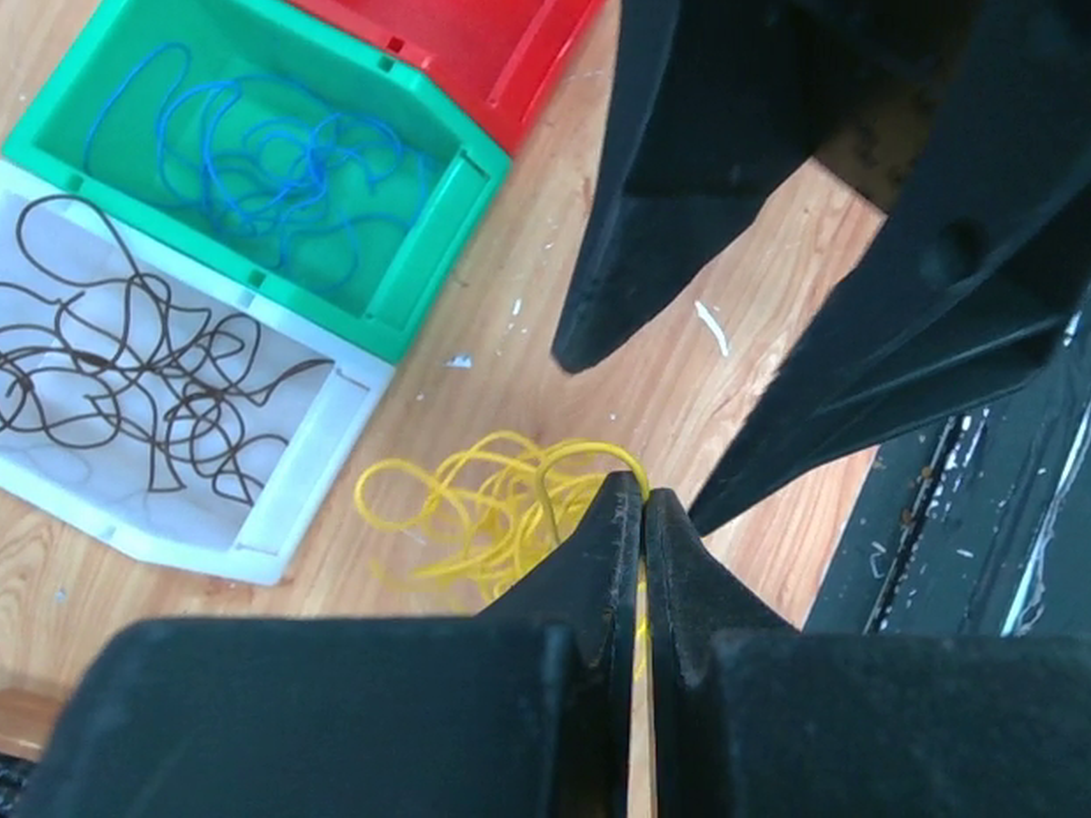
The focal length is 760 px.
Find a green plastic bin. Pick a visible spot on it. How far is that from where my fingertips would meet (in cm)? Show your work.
Where the fingertips would meet: pixel (642, 497), depth ≈ 14.9 cm
Green plastic bin: pixel (240, 32), depth ≈ 36.2 cm
Ahead = object depth - fingertip depth = 36.2 - 14.9 = 21.3 cm
Right of the fingertips ≈ -19.4 cm
Down from the fingertips ≈ -19.7 cm
Distance = sqrt(ahead^2 + right^2 + down^2) = sqrt(21.3^2 + (-19.4)^2 + (-19.7)^2) = 34.9 cm
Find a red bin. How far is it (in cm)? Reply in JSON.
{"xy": [485, 29], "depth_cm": 42.5}
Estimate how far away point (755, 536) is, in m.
0.409
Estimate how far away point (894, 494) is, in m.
0.421
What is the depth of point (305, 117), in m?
0.411
